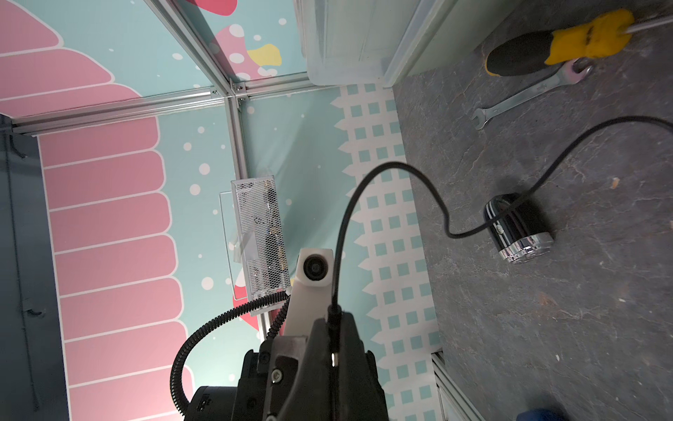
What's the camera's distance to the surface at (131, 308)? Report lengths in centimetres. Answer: 61.3 centimetres
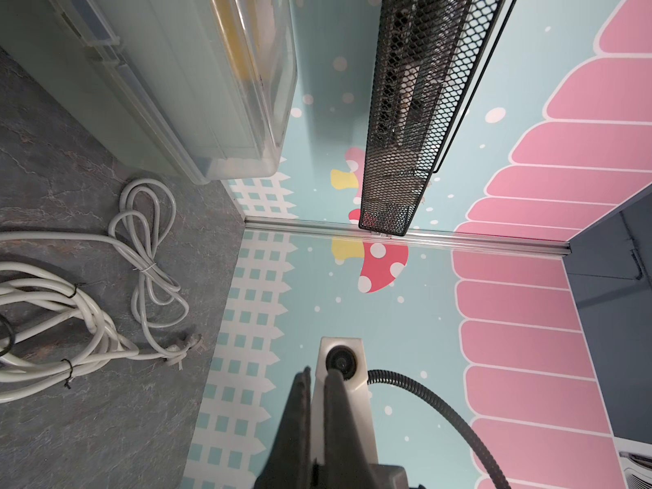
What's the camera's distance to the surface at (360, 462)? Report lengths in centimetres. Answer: 6.2 centimetres
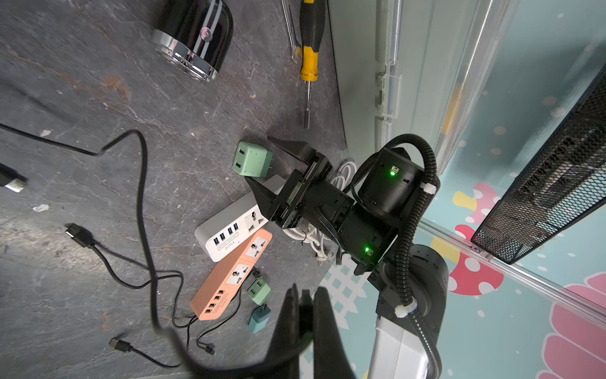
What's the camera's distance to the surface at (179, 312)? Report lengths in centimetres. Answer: 32.8 centimetres
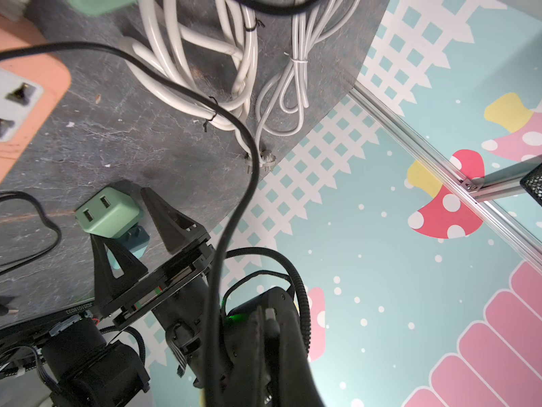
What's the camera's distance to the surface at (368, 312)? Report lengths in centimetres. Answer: 60.8 centimetres
